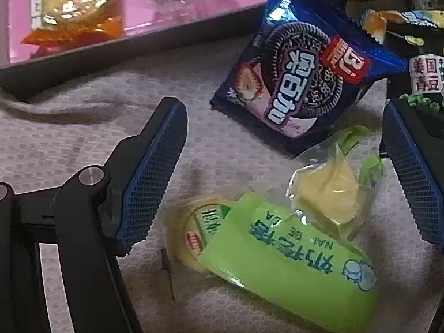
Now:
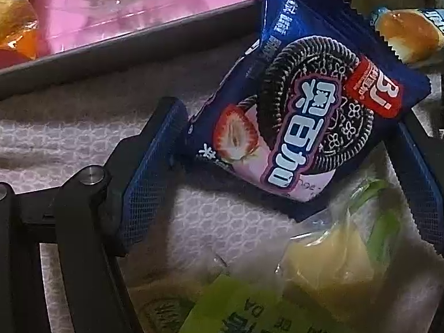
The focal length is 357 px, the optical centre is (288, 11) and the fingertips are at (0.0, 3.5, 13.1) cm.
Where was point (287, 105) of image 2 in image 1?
[281, 66]
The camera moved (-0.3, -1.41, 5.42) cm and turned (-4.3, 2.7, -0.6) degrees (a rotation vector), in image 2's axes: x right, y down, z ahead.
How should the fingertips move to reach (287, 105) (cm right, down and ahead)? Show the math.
Same point in image 1: (281, 66)
Lens distortion: small
With the camera's turn undone = (281, 66) rotated by (4.3, -2.7, 0.6) degrees = (264, 39)
Parallax in y = 39 - 105 = -66 px
Pixels from centre = 39 - 11 = 28 px
Depth = (focal length × move down - pixels from centre × move ahead) / parallax = (357 × (-1.41) - 28 × 5.42) / (-66) = (-503.37 - 151.76) / (-66) = -655.13 / (-66) = 9.9 cm
Right of the camera = (x - centre x) × depth / focal length = (287 - 288) × 9.9 / 357 = 0.0 cm
Down from the camera = (y - centre y) × depth / focal length = (105 - 11) × 9.9 / 357 = 2.6 cm
From the fingertips = (right, down, depth) - fingertips = (0.0, 2.6, 9.9) - (0.0, 3.5, 13.1) = (0.0, -0.9, -3.2) cm
Would the fingertips close on that exact spot? maybe
